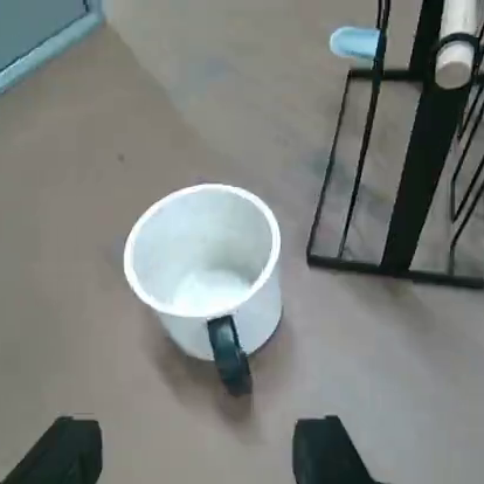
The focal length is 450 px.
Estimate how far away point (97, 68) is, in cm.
53.5
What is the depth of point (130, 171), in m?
0.438
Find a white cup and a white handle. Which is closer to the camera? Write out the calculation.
White cup: pixel (204, 248), depth ~ 34.0 cm
White handle: pixel (455, 57), depth ~ 18.3 cm
Depths: 18.3 < 34.0
Closer to the camera: white handle
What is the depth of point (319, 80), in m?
0.461
